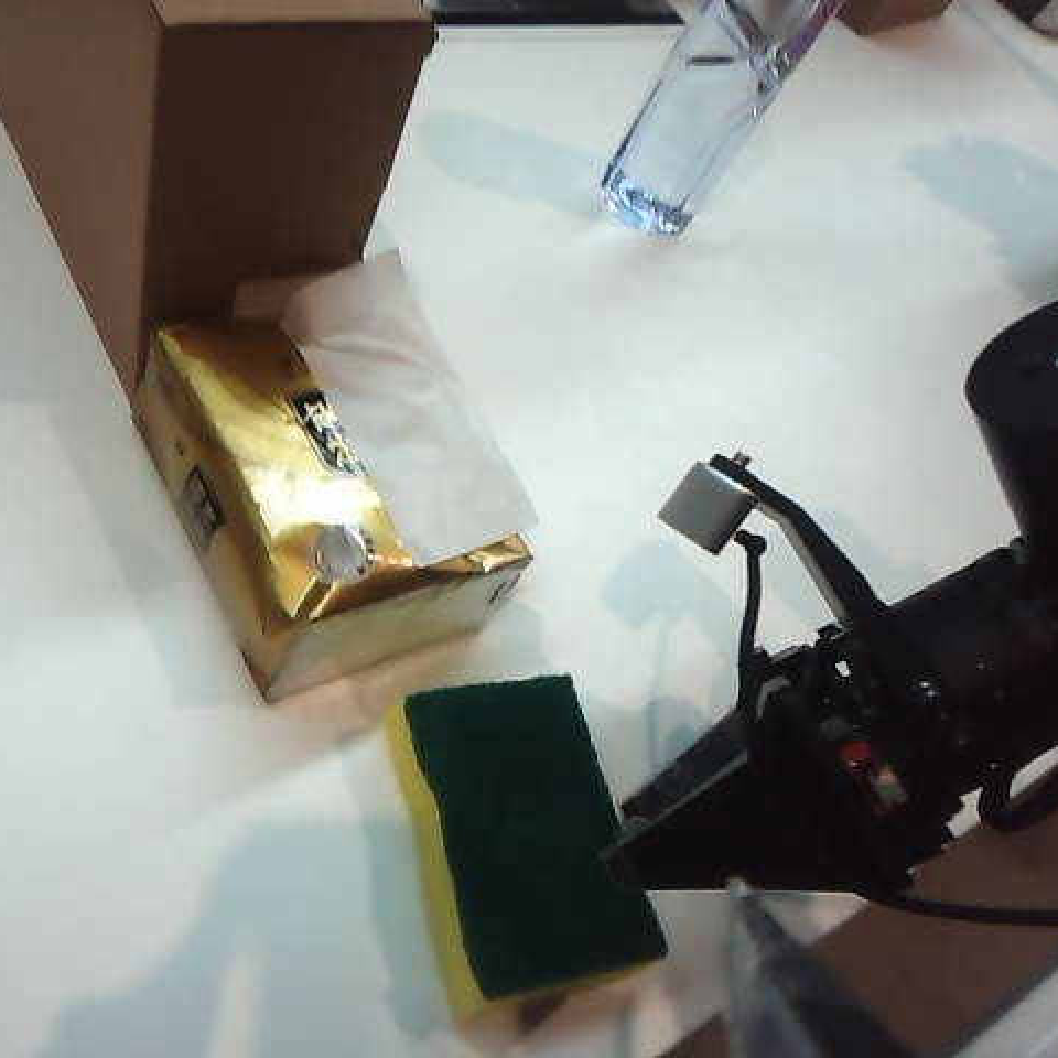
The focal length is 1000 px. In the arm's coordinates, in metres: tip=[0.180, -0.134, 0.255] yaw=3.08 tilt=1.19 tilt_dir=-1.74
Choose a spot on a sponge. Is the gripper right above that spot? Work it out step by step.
Sponge: pixel (492, 759)
Where the gripper would land: below the image
Offset right in the image: about 0.088 m
Offset up in the image: about 0.126 m
Image right, in the arm's axes = (cos(yaw), sin(yaw)) = (cos(3.08), sin(3.08)) = (-0.998, 0.062)
Image up, in the arm's axes = (-sin(yaw), cos(yaw)) = (-0.062, -0.998)
Move = offset right * image right + offset up * image up = 0.088 * (-0.998, 0.062) + 0.126 * (-0.062, -0.998) = (-0.096, -0.120) m
Goal = tip + move = (0.180, -0.134) + (-0.096, -0.120) = (0.084, -0.254) m
Distance to move = sqrt((-0.096)^2 + (-0.120)^2) = 0.154 m
Lined up (within 0.02 m)? 0.154 >= 0.02, so no
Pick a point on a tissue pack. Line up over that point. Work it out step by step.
Tissue pack: pixel (320, 594)
Where the gripper would land: below the image
Offset right in the image: about 0.017 m
Offset up in the image: about 0.157 m
Image right, in the arm's axes = (cos(yaw), sin(yaw)) = (cos(3.08), sin(3.08)) = (-0.998, 0.062)
Image up, in the arm's axes = (-sin(yaw), cos(yaw)) = (-0.062, -0.998)
Move = offset right * image right + offset up * image up = 0.017 * (-0.998, 0.062) + 0.157 * (-0.062, -0.998) = (-0.027, -0.156) m
Goal = tip + move = (0.180, -0.134) + (-0.027, -0.156) = (0.153, -0.290) m
Distance to move = sqrt((-0.027)^2 + (-0.156)^2) = 0.158 m
Lined up to begin with (within 0.02 m)? 0.158 >= 0.02, so no
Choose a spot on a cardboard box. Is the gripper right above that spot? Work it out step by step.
Cardboard box: pixel (203, 142)
Where the gripper would land: below the image
Offset right in the image: about -0.044 m
Offset up in the image: about 0.261 m
Image right, in the arm's axes = (cos(yaw), sin(yaw)) = (cos(3.08), sin(3.08)) = (-0.998, 0.062)
Image up, in the arm's axes = (-sin(yaw), cos(yaw)) = (-0.062, -0.998)
Move = offset right * image right + offset up * image up = -0.044 * (-0.998, 0.062) + 0.261 * (-0.062, -0.998) = (0.028, -0.263) m
Goal = tip + move = (0.180, -0.134) + (0.028, -0.263) = (0.208, -0.397) m
Distance to move = sqrt(0.028^2 + (-0.263)^2) = 0.264 m
Lined up (within 0.02 m)? 0.264 >= 0.02, so no
